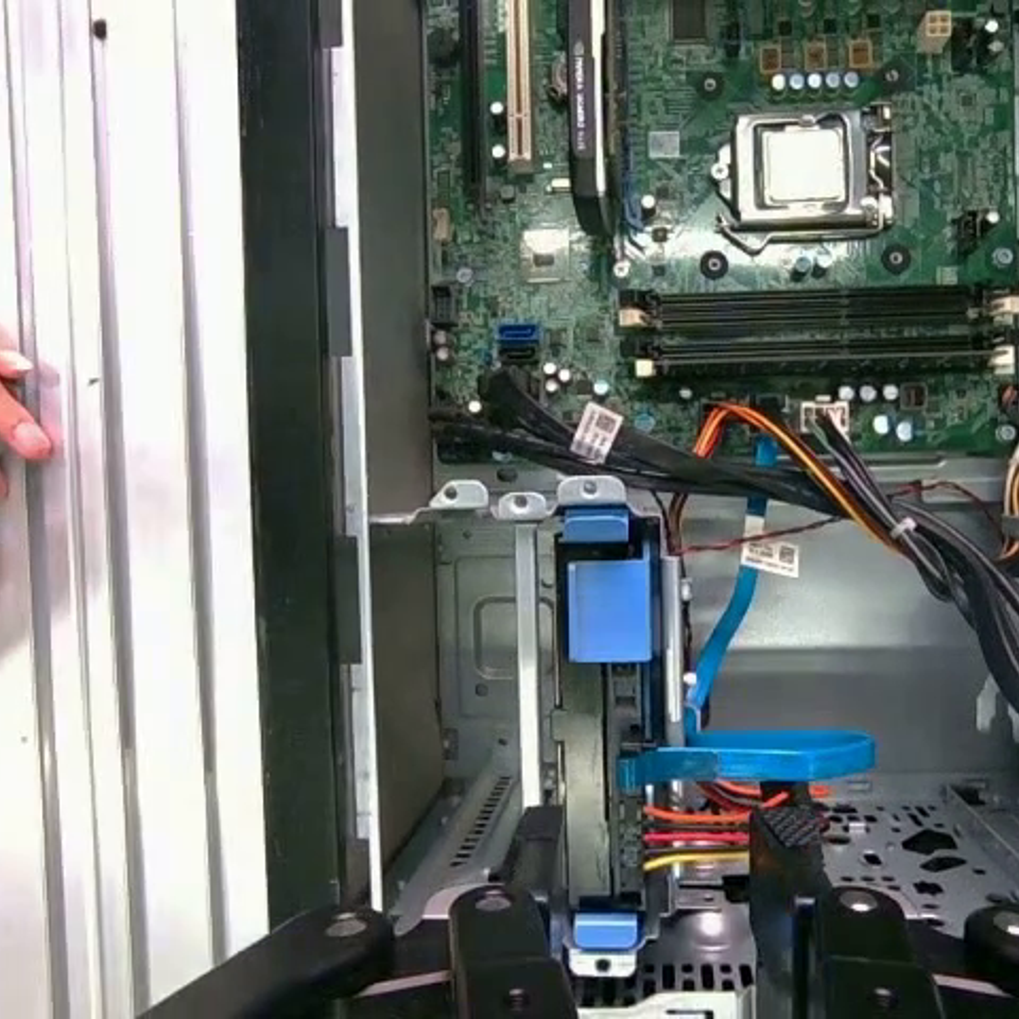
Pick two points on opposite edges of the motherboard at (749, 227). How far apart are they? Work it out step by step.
Real size: about 24.4 cm
Opposite edges: (432, 227), (1015, 227)
Size in the image = 1015 - 432 = 583 px
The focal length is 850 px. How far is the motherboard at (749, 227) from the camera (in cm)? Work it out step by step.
Depth = focal length * real size / size in the image = 850 * 24.4 / 583 = 35.6 cm
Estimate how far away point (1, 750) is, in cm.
39.5
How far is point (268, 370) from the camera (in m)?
0.20
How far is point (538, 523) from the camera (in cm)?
22.2
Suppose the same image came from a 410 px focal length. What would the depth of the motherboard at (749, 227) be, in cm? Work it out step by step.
Depth = focal length * real size / size in the image = 410 * 24.4 / 583 = 17.2 cm
